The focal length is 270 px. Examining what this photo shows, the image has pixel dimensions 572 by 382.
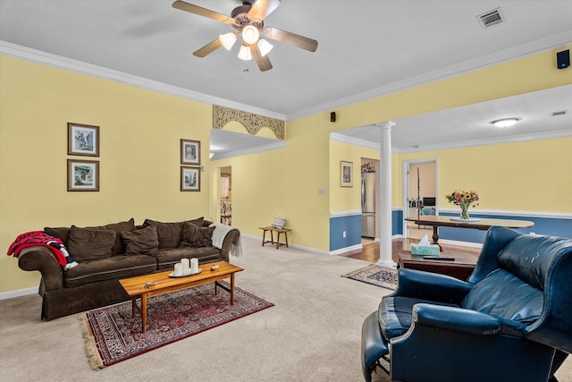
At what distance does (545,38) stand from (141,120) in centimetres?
514

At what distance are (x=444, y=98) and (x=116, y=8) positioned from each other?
3.96m

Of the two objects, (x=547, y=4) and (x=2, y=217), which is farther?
(x=2, y=217)

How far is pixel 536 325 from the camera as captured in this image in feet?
4.07

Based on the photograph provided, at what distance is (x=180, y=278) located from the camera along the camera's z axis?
8.85ft

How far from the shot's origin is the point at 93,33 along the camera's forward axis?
293 cm

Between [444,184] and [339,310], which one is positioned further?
[444,184]

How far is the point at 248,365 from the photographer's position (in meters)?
1.98

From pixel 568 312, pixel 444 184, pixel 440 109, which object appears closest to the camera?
pixel 568 312

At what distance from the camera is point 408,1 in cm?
241

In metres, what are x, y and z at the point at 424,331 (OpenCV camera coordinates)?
(0.71, 0.72, 1.40)

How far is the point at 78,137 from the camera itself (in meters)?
3.61

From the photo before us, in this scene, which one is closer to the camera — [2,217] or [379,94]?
[2,217]

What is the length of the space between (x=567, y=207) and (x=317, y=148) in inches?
189

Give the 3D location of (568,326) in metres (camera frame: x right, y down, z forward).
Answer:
(1.20, 0.57, 1.17)

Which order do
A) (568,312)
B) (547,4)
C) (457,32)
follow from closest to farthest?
(568,312)
(547,4)
(457,32)

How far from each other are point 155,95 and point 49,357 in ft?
11.6

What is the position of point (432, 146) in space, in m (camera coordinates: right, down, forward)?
(3.67, -1.12, 6.89)

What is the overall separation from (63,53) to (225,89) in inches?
81.4

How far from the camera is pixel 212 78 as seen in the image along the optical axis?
4.05 meters

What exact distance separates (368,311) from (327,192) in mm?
2813

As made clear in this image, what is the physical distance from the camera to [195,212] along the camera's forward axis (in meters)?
4.69

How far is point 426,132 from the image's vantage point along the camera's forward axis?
5.44 m
